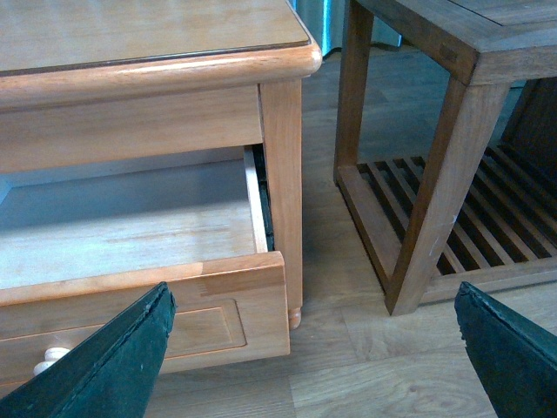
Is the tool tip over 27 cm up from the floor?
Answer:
yes
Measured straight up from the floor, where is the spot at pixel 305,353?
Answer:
approximately 0.0 cm
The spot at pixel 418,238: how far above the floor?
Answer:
approximately 21.9 cm
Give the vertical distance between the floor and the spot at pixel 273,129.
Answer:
approximately 42.2 cm
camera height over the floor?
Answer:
approximately 59.4 cm
